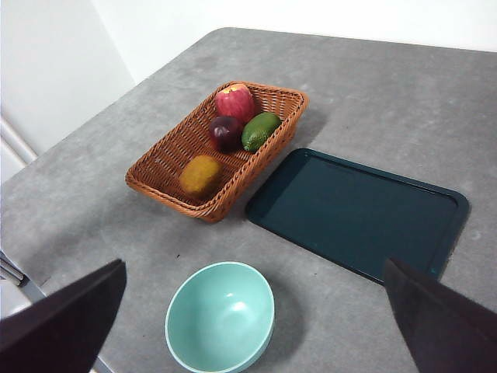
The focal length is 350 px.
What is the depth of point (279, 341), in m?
0.39
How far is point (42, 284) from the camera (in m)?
0.53
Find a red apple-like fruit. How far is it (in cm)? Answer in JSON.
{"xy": [235, 101], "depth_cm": 60.9}
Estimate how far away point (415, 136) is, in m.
0.55
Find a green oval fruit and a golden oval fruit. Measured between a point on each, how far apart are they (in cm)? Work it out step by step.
Green oval fruit: pixel (261, 130), depth ~ 56.4 cm
Golden oval fruit: pixel (200, 175), depth ~ 53.1 cm
Offset in the image plane ~ 11.8 cm
Depth offset = 56.4 - 53.1 = 3.3 cm
Total distance = sqrt(offset in the image plane**2 + depth offset**2) = sqrt(11.8**2 + 3.3**2) = 12.3 cm
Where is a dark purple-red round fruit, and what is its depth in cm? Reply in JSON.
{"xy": [225, 132], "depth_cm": 57.8}
